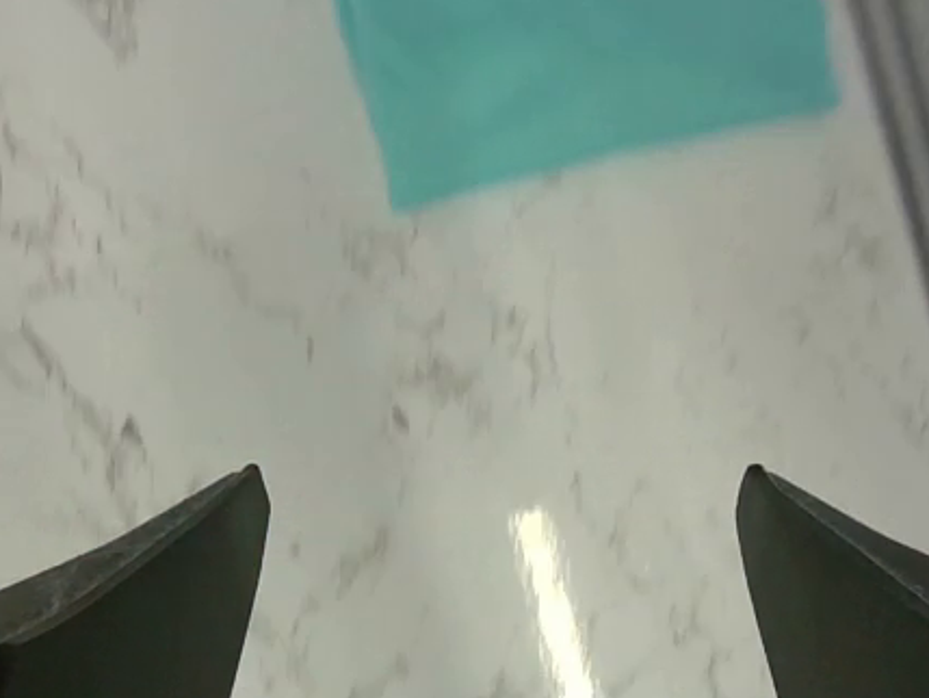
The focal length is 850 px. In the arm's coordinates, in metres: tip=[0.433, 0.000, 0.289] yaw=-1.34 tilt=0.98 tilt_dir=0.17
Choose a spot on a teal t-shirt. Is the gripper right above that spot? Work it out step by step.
Teal t-shirt: pixel (568, 7)
Spot straight below the gripper: (458, 481)
Gap right in the image ~ 0.056 m
Gap up in the image ~ 0.242 m
Image right, in the arm's axes = (cos(yaw), sin(yaw)) = (cos(-1.34), sin(-1.34)) = (0.229, -0.973)
Image up, in the arm's axes = (-sin(yaw), cos(yaw)) = (0.973, 0.229)
Move = gap right * image right + gap up * image up = 0.056 * (0.229, -0.973) + 0.242 * (0.973, 0.229) = (0.248, 0.001) m
Target = tip + move = (0.433, 0.000) + (0.248, 0.001) = (0.681, 0.001) m
Length of the move = sqrt(0.248**2 + 0.001**2) = 0.248 m
Lined up (within 0.02 m)? 0.248 >= 0.02, so no
